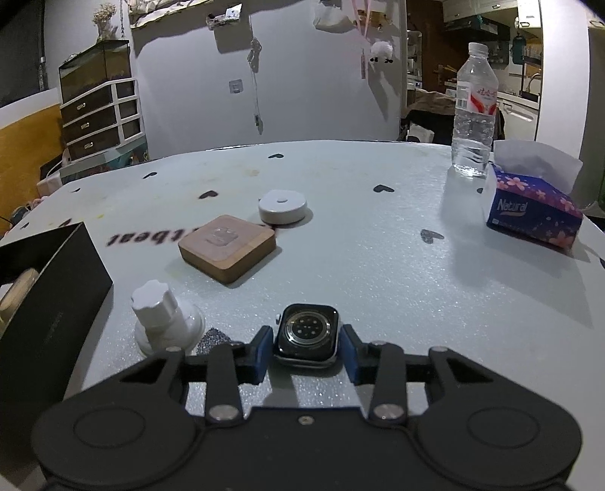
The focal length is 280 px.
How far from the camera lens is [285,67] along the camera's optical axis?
2.877 feet

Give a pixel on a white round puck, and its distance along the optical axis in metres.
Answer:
(283, 206), 0.277 metres

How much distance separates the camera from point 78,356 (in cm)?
15.1

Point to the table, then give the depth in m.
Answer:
(378,264), 0.221 m

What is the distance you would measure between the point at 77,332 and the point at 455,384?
0.235m

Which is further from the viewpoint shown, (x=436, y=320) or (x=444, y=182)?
(x=444, y=182)

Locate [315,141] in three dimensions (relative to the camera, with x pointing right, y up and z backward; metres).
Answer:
(0.012, 0.240, -0.528)

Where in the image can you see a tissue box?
(533,211)

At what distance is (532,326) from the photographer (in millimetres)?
154

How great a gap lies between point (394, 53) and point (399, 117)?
27.0 centimetres

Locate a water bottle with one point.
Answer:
(474, 113)

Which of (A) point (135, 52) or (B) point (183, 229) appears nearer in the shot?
(B) point (183, 229)

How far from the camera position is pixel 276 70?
88.5 cm

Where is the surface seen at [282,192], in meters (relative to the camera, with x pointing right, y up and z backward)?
(-0.030, 0.076, -0.303)

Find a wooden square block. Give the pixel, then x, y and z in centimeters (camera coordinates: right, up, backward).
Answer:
(226, 247), at (-6.8, 1.1, -22.4)

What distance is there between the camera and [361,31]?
759mm

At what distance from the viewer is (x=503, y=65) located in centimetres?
169.4

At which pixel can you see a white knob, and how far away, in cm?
(159, 313), 15.0 cm

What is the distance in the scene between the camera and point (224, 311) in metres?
0.189

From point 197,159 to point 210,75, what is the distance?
67.9cm

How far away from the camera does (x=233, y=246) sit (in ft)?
0.743

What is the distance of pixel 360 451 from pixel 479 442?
25mm

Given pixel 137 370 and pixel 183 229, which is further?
pixel 183 229
